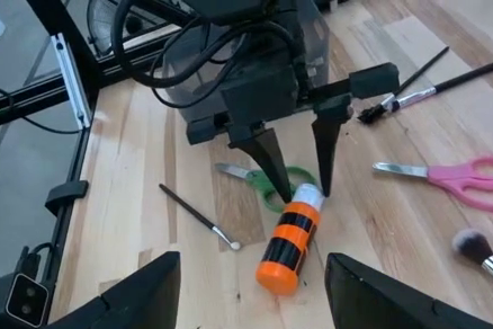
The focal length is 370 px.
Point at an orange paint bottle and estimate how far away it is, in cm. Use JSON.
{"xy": [280, 265], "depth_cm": 29.2}
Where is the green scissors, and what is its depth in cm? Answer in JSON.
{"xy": [238, 170], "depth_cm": 41.1}
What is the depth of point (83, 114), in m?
0.58
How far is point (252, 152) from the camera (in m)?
0.32
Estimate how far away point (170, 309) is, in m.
0.09
